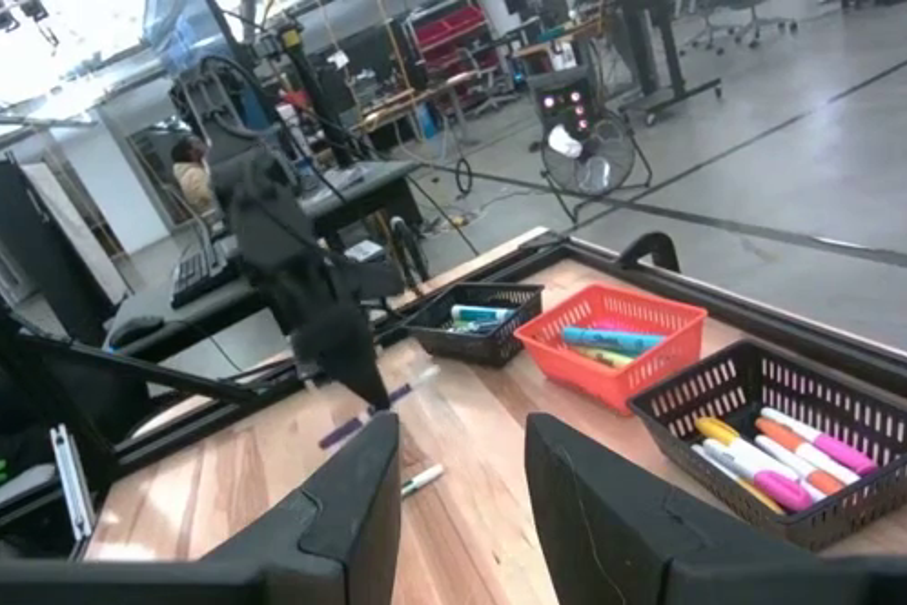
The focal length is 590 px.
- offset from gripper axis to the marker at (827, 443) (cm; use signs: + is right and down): [27, 15]
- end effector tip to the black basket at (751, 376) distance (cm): 43
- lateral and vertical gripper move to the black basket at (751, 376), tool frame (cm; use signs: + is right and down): [25, 14]
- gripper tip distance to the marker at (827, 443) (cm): 39
